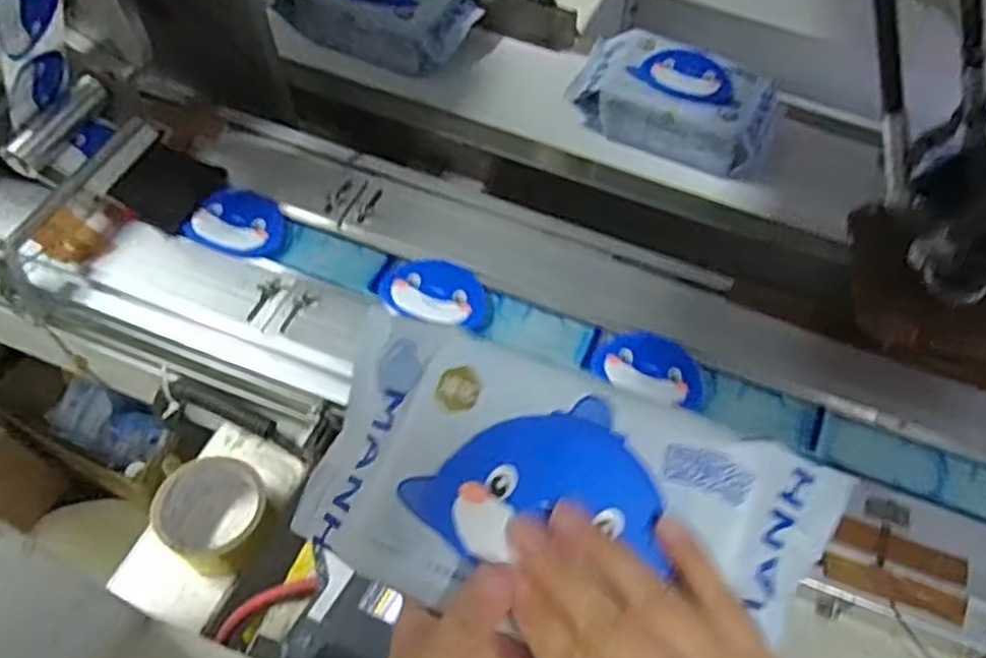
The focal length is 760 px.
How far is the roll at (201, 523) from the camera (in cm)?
64.2
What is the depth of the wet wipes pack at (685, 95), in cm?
82.7
